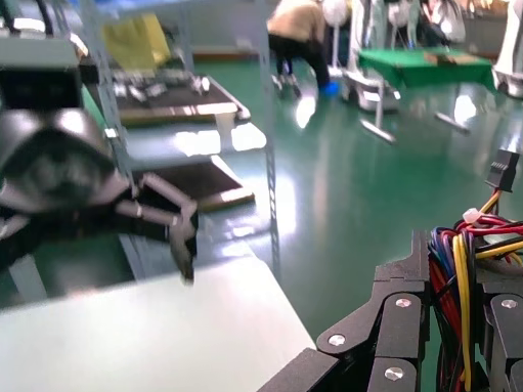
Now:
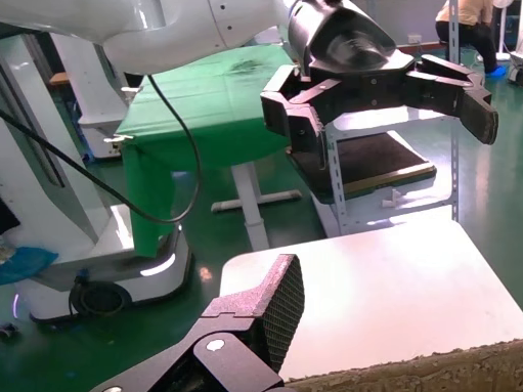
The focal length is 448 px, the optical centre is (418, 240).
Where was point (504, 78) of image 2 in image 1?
[338, 94]
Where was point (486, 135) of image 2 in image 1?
[180, 269]
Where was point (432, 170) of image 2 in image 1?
[250, 196]
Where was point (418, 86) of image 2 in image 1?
[119, 211]
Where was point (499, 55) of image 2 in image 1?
[333, 71]
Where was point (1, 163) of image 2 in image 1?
out of view
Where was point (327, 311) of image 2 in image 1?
[103, 376]
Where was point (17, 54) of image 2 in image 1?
out of view
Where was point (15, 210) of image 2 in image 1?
out of view
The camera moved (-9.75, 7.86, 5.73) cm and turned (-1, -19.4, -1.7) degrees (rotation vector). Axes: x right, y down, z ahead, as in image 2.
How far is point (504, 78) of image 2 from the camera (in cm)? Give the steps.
In image 1: (338, 94)
Lens distortion: small
Corrected for the turn = (338, 94) rotated by (1, 19.4, 1.7) degrees = (496, 85)
Disparity in x = 496 - 504 = -8 px, too small to triangulate
Estimated depth: about 508.1 cm
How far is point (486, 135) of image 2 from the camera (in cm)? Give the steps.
In image 1: (180, 269)
Lens distortion: small
Corrected for the turn = (180, 269) rotated by (1, 19.4, 1.7) degrees = (350, 254)
Disparity in x = 350 - 486 = -136 px
Pixels from centre = 350 - 418 = -68 px
Depth = (focal length * move right - pixels from centre * move ahead) / disparity = (448 * (-9.75) - (-68) * 5.73) / (-136) = (-4368 - (-389.64)) / (-136) = -3978.36 / (-136) = 29.3 cm
